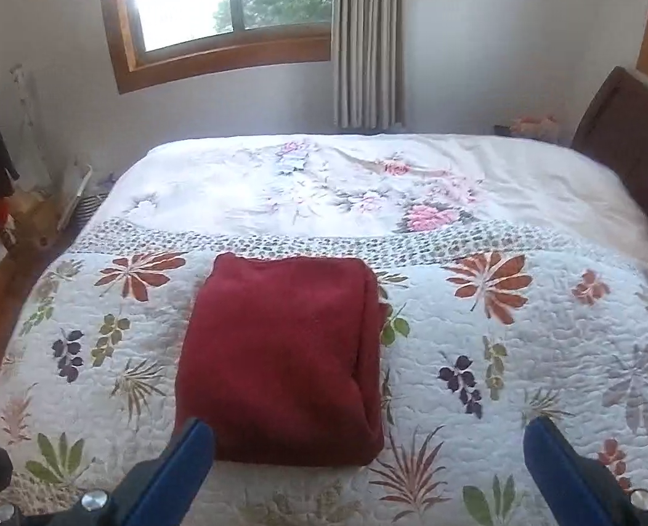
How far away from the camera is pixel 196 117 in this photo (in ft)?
6.846

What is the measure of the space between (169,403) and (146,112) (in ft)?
7.484

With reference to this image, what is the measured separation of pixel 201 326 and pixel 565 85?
7.791 ft

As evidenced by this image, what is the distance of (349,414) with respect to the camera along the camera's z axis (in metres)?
0.247

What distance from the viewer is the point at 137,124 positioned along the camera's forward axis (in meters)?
2.100

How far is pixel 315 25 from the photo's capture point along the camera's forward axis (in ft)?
5.886

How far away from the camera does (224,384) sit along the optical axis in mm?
270

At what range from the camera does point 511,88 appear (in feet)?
5.996

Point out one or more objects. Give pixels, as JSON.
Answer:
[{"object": "red garment", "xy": [281, 357]}]

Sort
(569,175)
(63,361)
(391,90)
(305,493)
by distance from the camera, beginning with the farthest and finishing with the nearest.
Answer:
(391,90), (569,175), (63,361), (305,493)

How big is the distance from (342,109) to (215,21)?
38.00 inches

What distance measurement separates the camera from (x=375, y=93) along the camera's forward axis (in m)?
1.908

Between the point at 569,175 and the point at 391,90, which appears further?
the point at 391,90

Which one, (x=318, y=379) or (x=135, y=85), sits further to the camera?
(x=135, y=85)

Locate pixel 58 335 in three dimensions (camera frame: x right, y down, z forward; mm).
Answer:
(-330, 74, 372)

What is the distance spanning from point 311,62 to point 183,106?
0.801 metres

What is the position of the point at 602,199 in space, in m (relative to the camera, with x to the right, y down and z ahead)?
(0.876, -0.238, 0.952)

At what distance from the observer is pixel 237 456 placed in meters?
0.257
